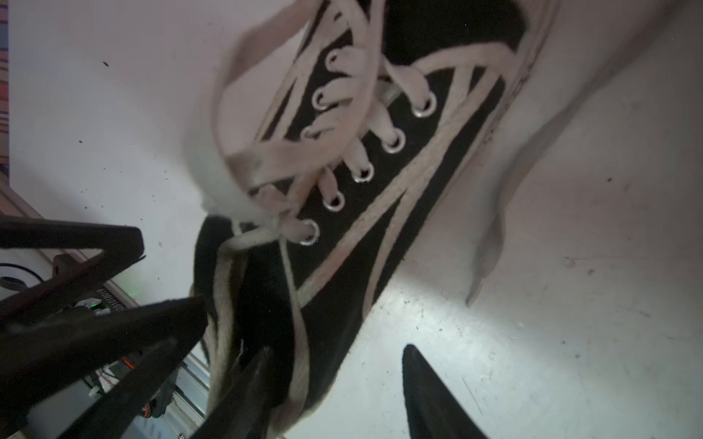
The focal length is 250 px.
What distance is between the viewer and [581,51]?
4.14 inches

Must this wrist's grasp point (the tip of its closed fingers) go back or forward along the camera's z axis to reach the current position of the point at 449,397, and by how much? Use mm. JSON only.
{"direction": "back", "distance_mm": 28}

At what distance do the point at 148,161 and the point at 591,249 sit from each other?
307 millimetres

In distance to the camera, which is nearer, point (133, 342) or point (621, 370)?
point (133, 342)

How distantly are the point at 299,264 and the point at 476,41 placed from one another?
10.3cm

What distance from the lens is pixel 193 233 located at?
0.206 meters

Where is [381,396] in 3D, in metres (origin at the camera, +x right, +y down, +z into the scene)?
(0.027, 0.108, 0.160)

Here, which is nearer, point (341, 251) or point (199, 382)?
point (341, 251)

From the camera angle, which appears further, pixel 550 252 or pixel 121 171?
pixel 121 171

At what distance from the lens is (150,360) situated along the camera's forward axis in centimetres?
9.5

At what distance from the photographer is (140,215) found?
22.9 centimetres

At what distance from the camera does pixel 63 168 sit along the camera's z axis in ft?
0.881

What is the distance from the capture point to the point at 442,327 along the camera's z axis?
14.1 cm

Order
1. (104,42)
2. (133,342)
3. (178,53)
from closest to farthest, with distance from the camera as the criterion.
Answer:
(133,342)
(178,53)
(104,42)

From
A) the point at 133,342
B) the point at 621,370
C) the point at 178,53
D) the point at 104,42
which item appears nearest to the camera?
the point at 133,342

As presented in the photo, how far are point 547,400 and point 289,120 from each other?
0.183 metres

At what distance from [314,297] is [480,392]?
0.380 feet

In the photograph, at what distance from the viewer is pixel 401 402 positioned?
6.13 inches

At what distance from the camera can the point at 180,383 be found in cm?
23.5

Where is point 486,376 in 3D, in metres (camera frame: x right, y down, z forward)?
(0.081, 0.081, 0.136)

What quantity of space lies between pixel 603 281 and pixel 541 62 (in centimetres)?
9.7

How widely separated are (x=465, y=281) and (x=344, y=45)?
12.4 centimetres

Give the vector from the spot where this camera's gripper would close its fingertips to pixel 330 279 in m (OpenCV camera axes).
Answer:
(-0.005, -0.029, 0.000)

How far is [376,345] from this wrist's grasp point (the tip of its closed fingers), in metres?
0.071

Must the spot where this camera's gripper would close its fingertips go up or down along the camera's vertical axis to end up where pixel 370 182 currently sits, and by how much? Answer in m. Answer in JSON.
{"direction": "up", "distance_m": 0.064}

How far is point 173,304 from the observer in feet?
0.313

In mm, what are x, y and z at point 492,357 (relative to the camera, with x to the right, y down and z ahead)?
(82, 70, 133)
